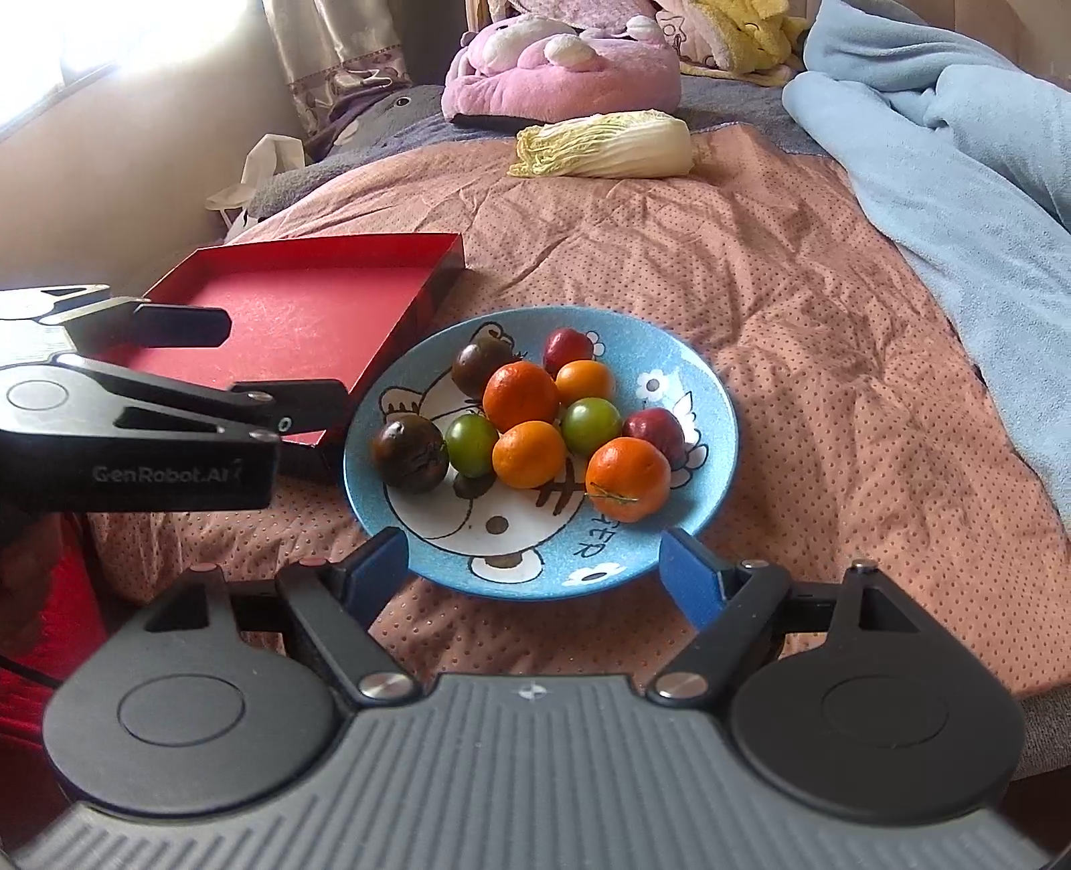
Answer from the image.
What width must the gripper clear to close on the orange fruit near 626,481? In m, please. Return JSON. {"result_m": 0.038}
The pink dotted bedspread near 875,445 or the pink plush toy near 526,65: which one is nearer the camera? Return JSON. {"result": "pink dotted bedspread"}
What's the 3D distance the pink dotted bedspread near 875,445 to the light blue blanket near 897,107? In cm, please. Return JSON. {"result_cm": 65.8}
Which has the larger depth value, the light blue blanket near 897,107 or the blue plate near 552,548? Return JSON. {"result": "light blue blanket"}
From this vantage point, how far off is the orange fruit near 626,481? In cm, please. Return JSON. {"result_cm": 21.4}
